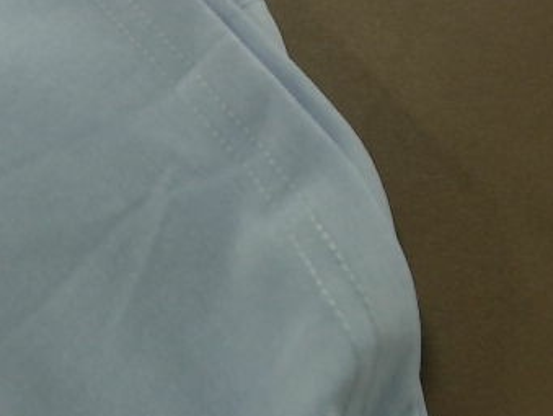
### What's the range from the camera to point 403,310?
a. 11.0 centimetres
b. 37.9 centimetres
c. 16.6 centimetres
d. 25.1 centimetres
c

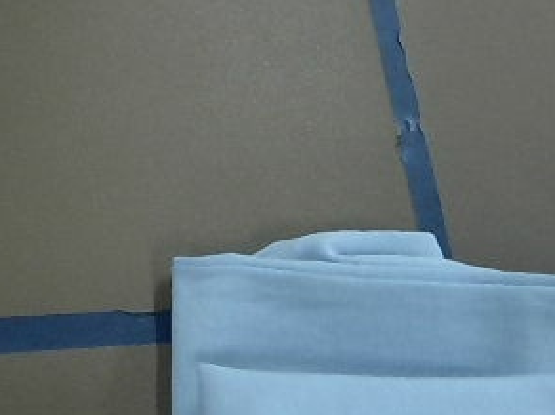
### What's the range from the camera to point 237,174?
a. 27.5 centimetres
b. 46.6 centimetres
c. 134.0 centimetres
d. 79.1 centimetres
a

